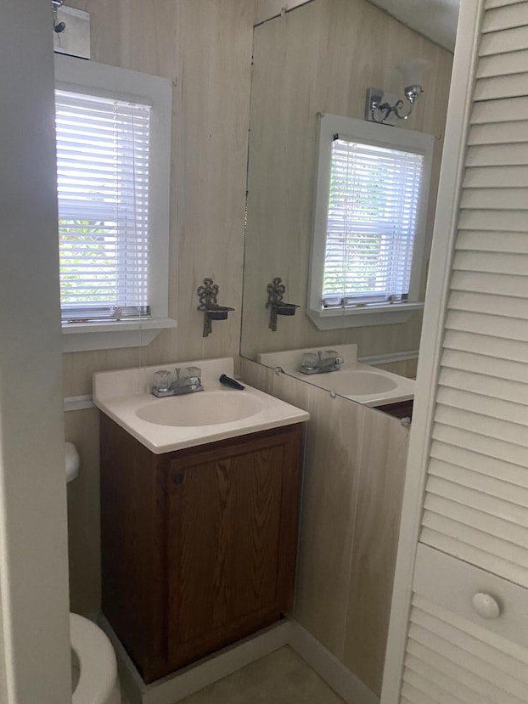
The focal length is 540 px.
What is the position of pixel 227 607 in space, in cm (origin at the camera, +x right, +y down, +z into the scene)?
(-12, 85, 182)

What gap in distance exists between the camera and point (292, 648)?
205 cm

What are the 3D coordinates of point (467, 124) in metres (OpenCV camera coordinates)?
(0.39, -0.44, 1.04)

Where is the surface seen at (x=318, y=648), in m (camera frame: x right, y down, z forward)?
(0.19, 1.05, 1.93)

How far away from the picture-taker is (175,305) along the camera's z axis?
2034mm

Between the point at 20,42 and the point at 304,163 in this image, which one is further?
the point at 304,163

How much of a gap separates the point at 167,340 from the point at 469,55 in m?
1.38

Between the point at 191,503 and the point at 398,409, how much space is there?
0.68 m

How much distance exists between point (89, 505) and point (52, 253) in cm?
180

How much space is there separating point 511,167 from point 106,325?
1337mm

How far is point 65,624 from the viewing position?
420 millimetres

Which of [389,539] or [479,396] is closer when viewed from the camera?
[479,396]

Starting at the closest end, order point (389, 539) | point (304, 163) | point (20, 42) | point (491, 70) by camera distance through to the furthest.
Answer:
point (20, 42) < point (491, 70) < point (389, 539) < point (304, 163)

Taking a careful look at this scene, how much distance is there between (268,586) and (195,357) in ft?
2.88

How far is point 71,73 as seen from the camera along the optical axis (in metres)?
1.66

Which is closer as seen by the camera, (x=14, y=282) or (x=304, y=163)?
(x=14, y=282)

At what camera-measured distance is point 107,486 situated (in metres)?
1.90

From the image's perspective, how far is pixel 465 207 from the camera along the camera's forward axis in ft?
3.48

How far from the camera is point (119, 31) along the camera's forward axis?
1732 mm

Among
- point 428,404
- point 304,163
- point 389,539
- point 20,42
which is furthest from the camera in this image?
point 304,163

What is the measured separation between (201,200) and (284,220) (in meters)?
0.35

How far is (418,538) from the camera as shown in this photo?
4.02 ft

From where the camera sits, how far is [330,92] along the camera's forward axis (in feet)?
6.50
